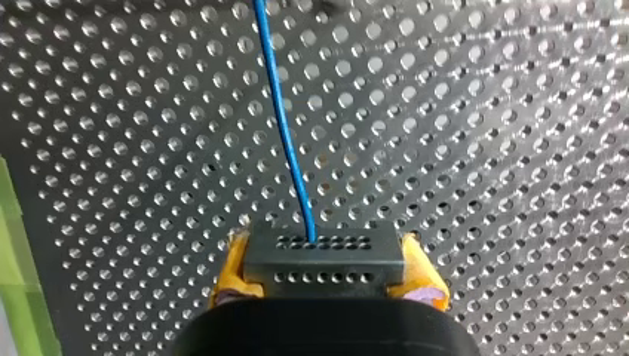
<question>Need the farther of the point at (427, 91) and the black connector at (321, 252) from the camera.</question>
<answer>the point at (427, 91)</answer>
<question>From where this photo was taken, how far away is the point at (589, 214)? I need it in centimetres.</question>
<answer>29.8 centimetres</answer>
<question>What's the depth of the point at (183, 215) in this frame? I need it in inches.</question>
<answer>12.9 inches</answer>
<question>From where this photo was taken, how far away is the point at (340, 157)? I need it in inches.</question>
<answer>11.9 inches</answer>
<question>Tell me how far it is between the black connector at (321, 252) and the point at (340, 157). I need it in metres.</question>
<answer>0.189 metres</answer>
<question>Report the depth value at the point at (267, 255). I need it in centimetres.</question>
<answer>11.6 centimetres</answer>
